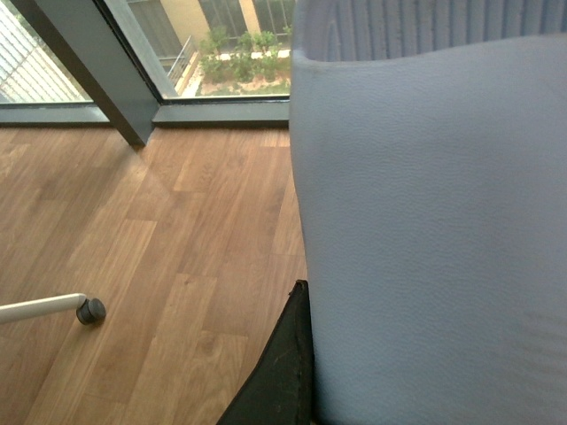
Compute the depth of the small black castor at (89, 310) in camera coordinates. 756 mm
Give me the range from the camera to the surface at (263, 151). 975 mm
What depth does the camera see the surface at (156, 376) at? 677 mm
